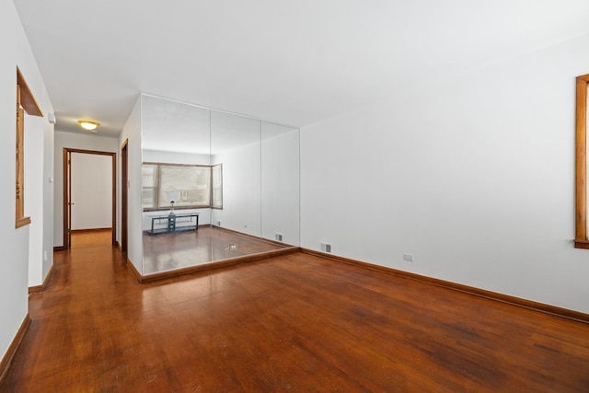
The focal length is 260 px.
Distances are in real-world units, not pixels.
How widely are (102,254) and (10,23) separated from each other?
448cm

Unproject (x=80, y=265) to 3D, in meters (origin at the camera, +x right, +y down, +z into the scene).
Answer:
(-3.63, 1.17, 4.34)

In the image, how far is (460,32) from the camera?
2.28m

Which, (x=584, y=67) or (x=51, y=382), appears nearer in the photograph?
(x=51, y=382)

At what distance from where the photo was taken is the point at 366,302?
2844 millimetres

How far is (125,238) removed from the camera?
5148 mm

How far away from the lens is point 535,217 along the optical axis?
2635 millimetres

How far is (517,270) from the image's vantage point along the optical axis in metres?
2.74

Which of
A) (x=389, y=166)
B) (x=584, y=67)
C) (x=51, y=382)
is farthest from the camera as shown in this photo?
(x=389, y=166)

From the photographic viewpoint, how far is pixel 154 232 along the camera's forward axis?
144 inches

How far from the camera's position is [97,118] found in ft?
15.1

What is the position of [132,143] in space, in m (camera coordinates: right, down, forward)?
(-2.63, -0.87, 4.14)

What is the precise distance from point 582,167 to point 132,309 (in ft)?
15.1

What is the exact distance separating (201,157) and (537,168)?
14.1 ft

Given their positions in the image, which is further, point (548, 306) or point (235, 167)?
point (235, 167)

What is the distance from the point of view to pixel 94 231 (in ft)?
26.4

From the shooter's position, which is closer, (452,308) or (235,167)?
(452,308)

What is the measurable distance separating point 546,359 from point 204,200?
13.8ft

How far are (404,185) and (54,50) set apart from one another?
430 cm

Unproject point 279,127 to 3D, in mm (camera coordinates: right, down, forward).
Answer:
(-310, -1410, 5223)

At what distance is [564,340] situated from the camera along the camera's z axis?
2.09 meters

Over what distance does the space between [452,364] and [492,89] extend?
9.39 ft

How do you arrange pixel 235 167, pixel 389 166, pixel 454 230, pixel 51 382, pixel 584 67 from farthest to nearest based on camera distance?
pixel 235 167
pixel 389 166
pixel 454 230
pixel 584 67
pixel 51 382
